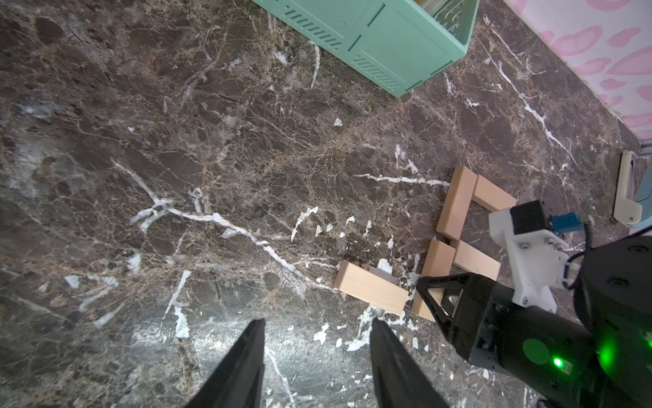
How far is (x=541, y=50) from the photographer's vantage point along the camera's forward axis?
38.8 cm

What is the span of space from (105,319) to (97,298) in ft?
0.06

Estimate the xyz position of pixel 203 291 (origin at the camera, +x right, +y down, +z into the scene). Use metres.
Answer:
(-0.103, 0.073, 0.203)

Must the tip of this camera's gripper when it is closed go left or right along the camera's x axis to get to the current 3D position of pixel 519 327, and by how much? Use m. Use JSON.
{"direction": "right", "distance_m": 0.158}

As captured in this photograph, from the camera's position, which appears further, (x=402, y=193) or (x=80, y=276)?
(x=402, y=193)

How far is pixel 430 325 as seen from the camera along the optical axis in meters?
0.30

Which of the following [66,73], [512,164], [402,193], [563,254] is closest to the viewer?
[66,73]

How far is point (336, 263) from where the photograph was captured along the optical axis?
250 mm

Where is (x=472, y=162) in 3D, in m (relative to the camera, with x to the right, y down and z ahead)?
(0.220, -0.056, 0.329)

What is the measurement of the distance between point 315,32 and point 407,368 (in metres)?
0.26

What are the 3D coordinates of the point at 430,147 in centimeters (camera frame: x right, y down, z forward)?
(14.5, -6.8, 29.9)

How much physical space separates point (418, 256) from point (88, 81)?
35.9 centimetres

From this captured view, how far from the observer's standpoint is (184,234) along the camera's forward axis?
0.20 m

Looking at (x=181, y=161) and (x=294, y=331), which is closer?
(x=181, y=161)

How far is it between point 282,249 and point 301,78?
0.17 metres

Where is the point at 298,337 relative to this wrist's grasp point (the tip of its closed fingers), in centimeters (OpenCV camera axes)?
(-2.1, 7.8, 13.9)

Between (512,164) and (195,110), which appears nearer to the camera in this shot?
(195,110)

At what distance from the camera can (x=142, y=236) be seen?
18.7 centimetres

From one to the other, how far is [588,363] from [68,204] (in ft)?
1.22

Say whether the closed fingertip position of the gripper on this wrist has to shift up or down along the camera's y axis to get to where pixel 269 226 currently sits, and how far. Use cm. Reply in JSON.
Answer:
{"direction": "up", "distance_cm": 2.9}

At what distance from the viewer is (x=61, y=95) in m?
0.17

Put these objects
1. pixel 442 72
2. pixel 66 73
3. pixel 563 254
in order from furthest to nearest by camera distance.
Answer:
pixel 442 72 > pixel 563 254 > pixel 66 73

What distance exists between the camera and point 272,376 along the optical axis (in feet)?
0.74

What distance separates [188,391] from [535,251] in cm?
32.8

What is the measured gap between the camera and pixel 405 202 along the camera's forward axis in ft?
0.94

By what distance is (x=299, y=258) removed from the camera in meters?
0.23

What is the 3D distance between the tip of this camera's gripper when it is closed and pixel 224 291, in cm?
14.5
